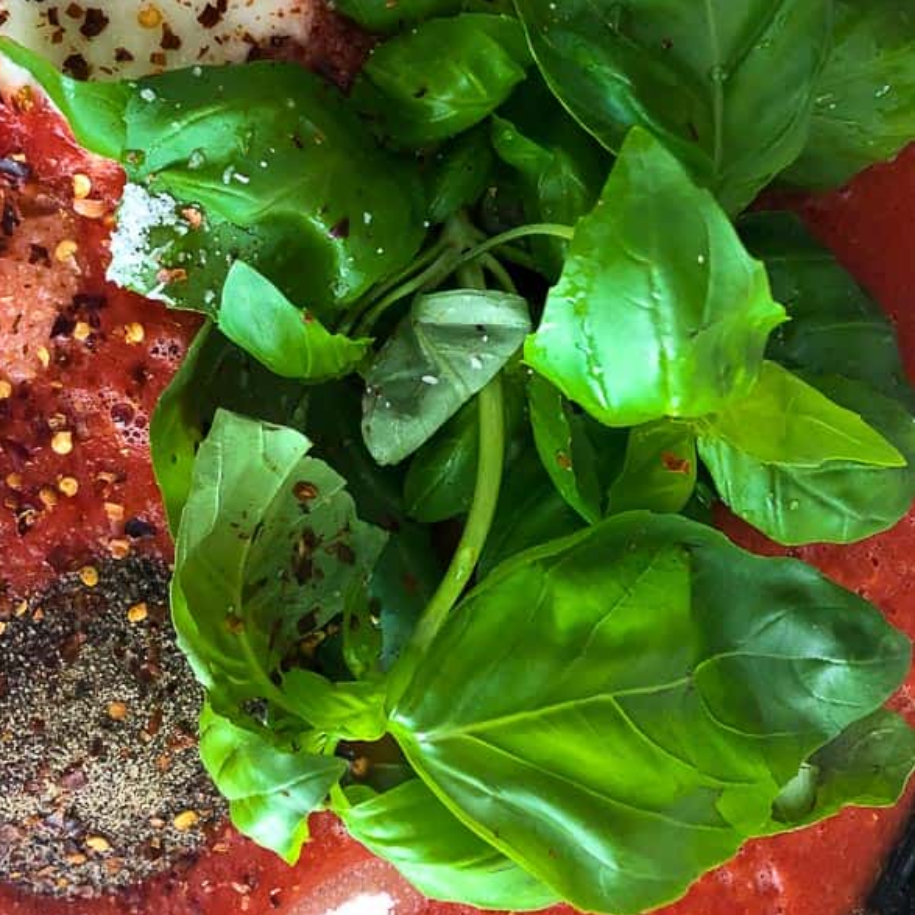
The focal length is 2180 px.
A gripper closing on the green basil stem at (473, 518) needs an opening of about 0.4 centimetres.
By my estimate, the pile of black pepper is 38.2 centimetres from the camera.
